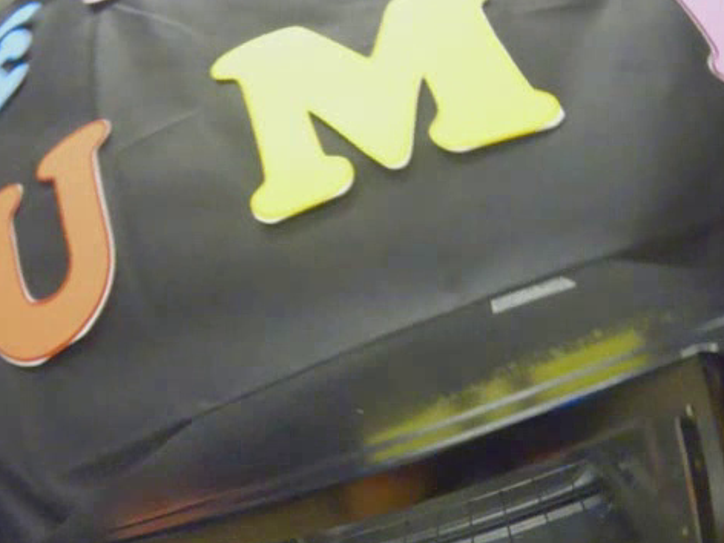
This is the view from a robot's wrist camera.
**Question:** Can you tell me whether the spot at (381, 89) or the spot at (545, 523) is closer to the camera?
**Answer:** The spot at (545, 523), it seems.

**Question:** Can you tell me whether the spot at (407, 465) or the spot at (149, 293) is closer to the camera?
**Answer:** The spot at (407, 465), it seems.

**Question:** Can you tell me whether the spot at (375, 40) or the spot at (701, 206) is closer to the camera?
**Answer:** The spot at (701, 206), it seems.

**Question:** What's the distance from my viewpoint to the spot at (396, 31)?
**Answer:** Depth: 21.2 in.

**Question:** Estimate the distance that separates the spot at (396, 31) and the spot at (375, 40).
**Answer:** approx 1.1 in

